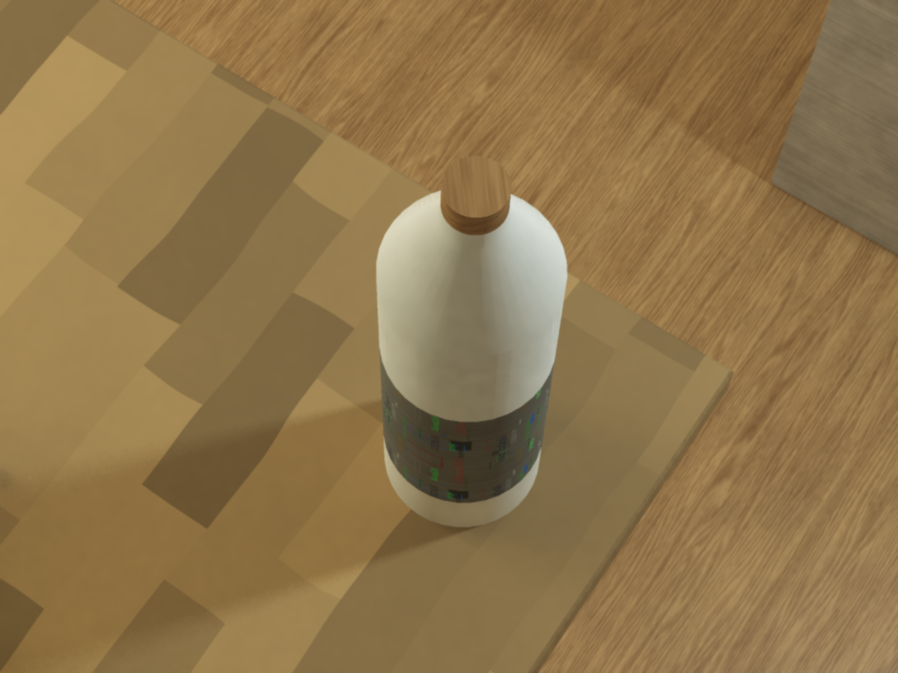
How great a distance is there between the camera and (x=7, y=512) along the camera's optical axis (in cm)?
109.8

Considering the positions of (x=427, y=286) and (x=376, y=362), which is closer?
(x=427, y=286)

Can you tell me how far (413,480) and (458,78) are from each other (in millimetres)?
1317

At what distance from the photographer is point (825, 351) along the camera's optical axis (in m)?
2.18

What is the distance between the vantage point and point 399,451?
3.407 feet

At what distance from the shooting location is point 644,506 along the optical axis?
1.11 metres

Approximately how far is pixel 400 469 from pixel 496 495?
54mm

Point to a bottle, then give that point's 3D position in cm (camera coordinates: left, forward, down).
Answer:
(468,345), at (-0.9, 88.3, 0.4)

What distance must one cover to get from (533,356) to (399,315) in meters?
0.07

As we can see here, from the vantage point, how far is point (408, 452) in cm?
102.6

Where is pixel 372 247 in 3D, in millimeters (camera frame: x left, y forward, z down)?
(46, 1170, -53)

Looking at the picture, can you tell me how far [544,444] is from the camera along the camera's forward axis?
111.9 cm

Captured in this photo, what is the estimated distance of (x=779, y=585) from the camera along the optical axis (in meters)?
2.06

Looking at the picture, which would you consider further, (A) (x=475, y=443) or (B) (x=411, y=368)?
(A) (x=475, y=443)

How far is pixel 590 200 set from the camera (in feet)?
7.39

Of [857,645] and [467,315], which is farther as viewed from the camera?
[857,645]

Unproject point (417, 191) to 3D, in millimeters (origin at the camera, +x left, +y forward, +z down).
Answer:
(19, 1187, -87)

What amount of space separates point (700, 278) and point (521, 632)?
1186 mm
